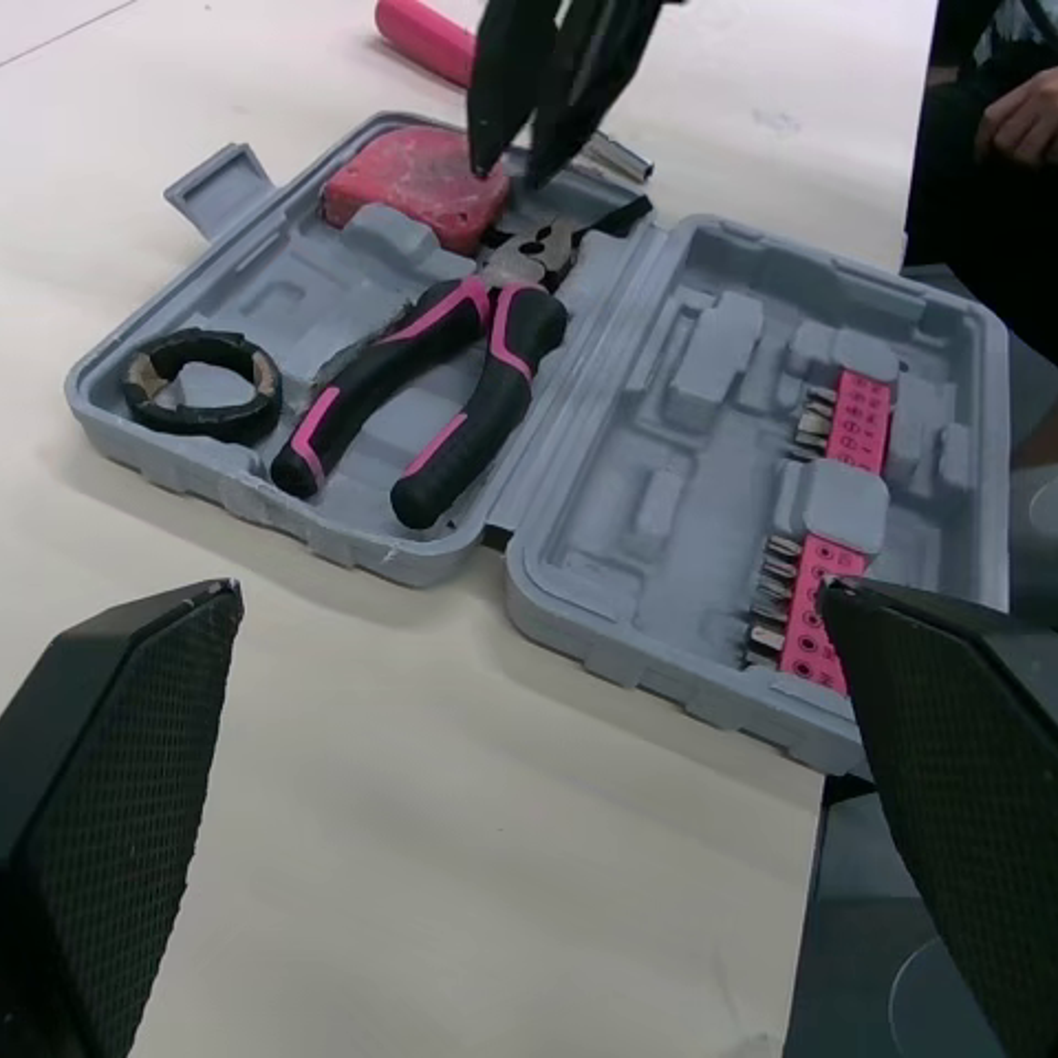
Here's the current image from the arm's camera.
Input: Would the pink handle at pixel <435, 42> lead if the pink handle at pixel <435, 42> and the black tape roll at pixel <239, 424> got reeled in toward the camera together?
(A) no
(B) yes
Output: (A)
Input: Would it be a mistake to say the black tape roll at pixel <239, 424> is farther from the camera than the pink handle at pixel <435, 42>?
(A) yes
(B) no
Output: (A)
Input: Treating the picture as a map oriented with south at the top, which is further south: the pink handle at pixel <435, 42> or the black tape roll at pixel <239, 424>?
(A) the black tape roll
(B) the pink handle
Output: (B)
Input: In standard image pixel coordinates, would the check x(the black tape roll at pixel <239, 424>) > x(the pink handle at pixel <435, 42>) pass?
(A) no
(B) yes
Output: (A)
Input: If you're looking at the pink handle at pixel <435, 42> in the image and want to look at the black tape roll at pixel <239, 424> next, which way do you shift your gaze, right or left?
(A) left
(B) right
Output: (A)
